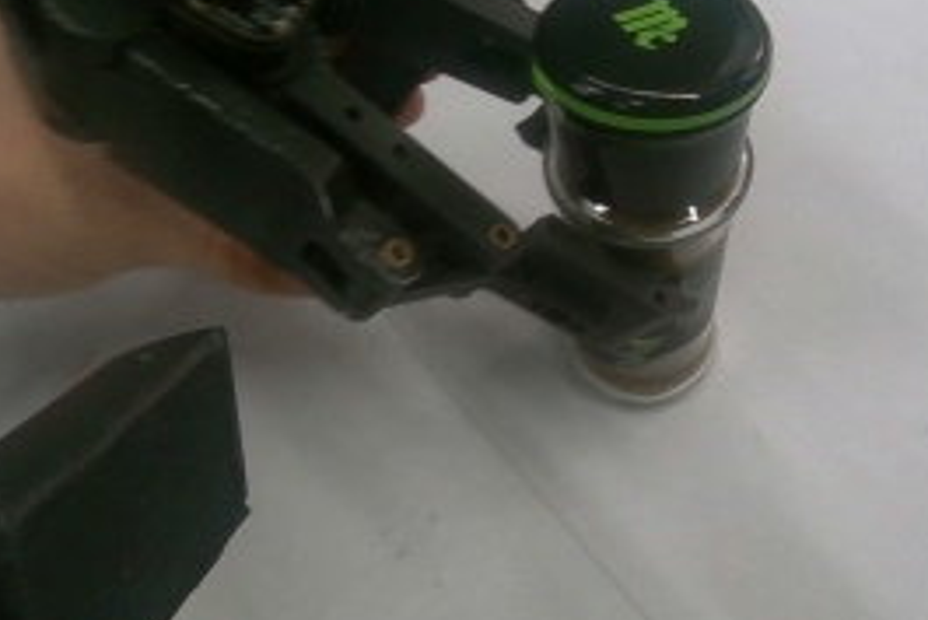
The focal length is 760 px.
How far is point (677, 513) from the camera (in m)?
0.192
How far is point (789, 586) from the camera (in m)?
0.180
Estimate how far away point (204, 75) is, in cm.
11.1
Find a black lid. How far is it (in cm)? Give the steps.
Pixel: (653, 36)
Opposite edges: (537, 49), (768, 49)
Span in pixels = 768 - 537 = 231 px
Real span ~ 3.8 cm
Distance from the camera = focal length * real span / span in pixels = 760 * 3.8 / 231 = 12.5 cm
